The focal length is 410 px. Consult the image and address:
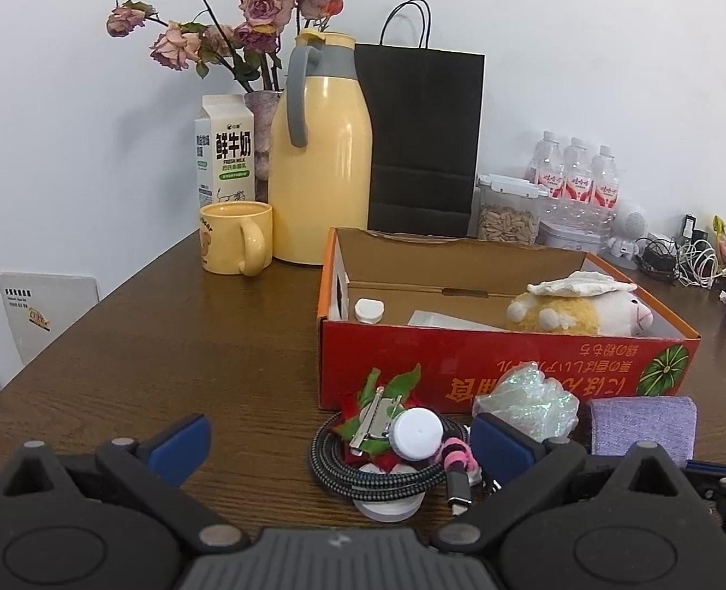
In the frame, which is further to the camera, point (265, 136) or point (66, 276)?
point (66, 276)

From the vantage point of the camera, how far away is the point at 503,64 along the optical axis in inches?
25.32

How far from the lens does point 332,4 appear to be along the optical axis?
42.9cm

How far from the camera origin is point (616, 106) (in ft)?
2.127

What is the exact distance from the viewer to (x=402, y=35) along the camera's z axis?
630mm

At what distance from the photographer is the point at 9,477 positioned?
0.187ft

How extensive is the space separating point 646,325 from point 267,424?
32.0 cm

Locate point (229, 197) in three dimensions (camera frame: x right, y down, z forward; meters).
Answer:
(-0.203, -0.151, 0.589)

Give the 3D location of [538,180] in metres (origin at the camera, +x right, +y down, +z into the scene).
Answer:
(0.324, -0.212, 0.681)

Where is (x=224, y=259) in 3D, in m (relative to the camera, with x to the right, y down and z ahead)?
(-0.172, -0.045, 0.484)

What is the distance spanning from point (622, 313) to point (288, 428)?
11.22 inches

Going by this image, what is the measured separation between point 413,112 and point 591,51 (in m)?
0.430

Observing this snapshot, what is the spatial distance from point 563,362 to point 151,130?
829 millimetres

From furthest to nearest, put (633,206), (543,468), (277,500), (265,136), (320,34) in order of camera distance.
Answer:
(633,206) → (265,136) → (320,34) → (277,500) → (543,468)

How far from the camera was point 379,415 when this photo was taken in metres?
0.227

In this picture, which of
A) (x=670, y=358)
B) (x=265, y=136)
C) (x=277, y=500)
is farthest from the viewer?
(x=265, y=136)

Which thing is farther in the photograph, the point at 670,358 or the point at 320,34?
the point at 320,34

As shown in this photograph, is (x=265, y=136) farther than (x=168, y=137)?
No

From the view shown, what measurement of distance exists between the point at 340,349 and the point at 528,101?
666 millimetres

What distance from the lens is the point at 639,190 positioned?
71.1cm

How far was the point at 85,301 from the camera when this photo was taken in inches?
34.15

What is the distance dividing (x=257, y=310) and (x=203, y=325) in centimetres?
6.0

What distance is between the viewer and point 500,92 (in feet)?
2.182
